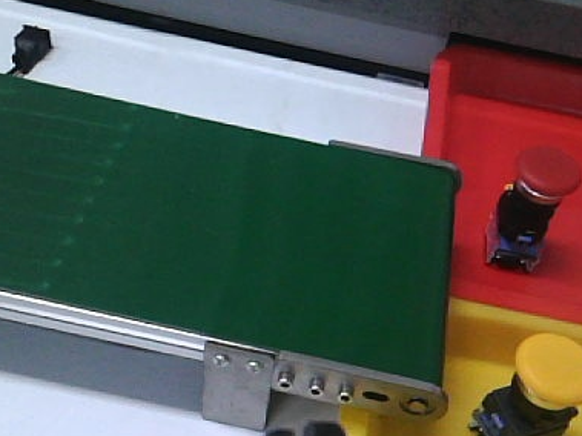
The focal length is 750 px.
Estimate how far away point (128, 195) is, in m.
0.393
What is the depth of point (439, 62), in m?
0.568
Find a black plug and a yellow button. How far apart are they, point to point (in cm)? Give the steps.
Black plug: at (33, 43), depth ≈ 55.9 cm
Yellow button: at (555, 367), depth ≈ 34.5 cm
Offset in the image plane ≈ 37.8 cm
Depth offset = 55.9 − 34.5 = 21.4 cm
Straight-line distance = √(offset in the image plane² + depth offset²) = √(37.8² + 21.4²) = 43.4 cm
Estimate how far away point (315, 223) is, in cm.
39.6
